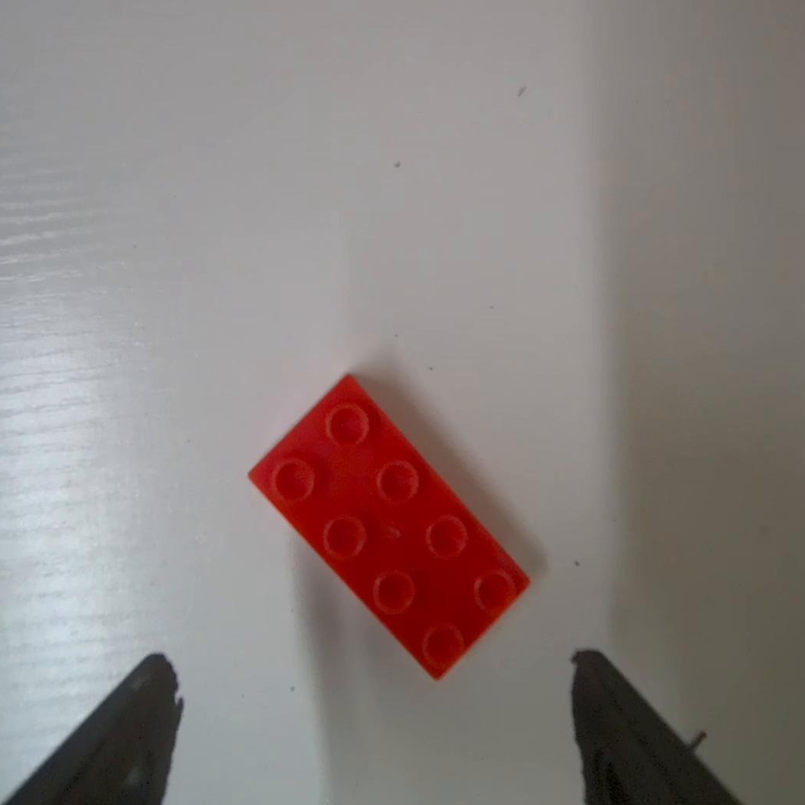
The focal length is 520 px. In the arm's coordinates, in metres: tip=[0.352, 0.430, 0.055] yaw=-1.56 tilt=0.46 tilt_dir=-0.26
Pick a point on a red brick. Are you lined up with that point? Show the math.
Red brick: pixel (390, 524)
Where the gripper would land: (345, 597)
Offset right in the picture ≈ 0.007 m
Offset up in the picture ≈ 0.023 m
Picture right, in the arm's axes = (cos(yaw), sin(yaw)) = (cos(-1.56), sin(-1.56)) = (0.011, -1.000)
Picture up, in the arm's axes = (-sin(yaw), cos(yaw)) = (1.000, 0.011)
Move = offset right · picture right + offset up · picture up = 0.007 · (0.011, -1.000) + 0.023 · (1.000, 0.011) = (0.023, -0.007) m
Goal = tip + move = (0.352, 0.430) + (0.023, -0.007) = (0.375, 0.423) m
Distance to move = √(0.023² + (-0.007)²) = 0.024 m
Lined up (within 0.02 m)? 0.024 ≥ 0.02, so no
